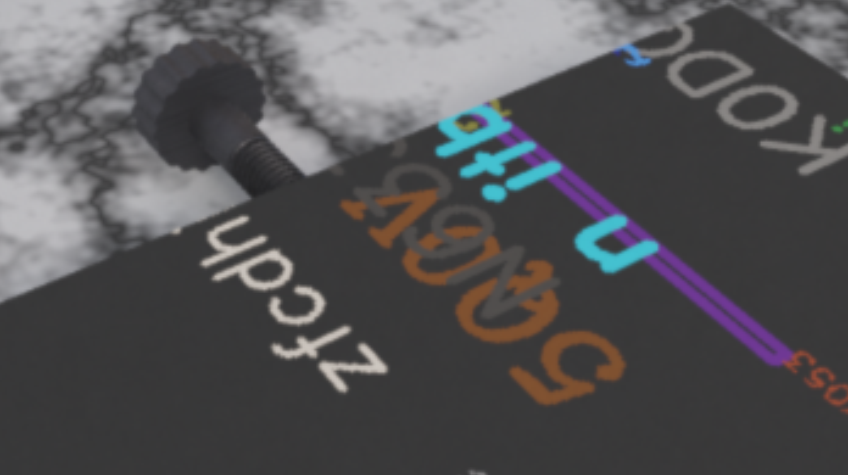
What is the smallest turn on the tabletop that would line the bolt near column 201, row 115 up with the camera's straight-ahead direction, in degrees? 38
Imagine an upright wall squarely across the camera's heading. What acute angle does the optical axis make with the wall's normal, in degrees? 42
